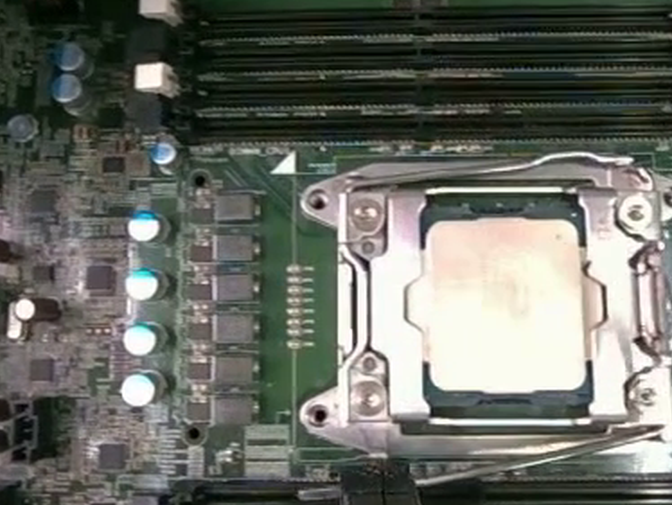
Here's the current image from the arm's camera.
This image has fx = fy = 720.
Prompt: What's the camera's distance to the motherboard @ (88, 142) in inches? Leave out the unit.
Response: 7.6

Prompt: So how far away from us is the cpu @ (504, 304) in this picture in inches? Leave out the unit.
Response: 7.0

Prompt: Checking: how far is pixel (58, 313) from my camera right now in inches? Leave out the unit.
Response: 7.4

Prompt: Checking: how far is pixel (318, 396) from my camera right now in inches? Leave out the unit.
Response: 7.2

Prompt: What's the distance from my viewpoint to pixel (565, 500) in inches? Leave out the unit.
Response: 7.0

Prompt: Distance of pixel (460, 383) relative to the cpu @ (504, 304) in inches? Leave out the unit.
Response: 0.9

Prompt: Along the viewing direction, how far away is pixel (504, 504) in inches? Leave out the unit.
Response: 7.0

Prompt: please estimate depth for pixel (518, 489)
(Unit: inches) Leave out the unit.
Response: 7.0

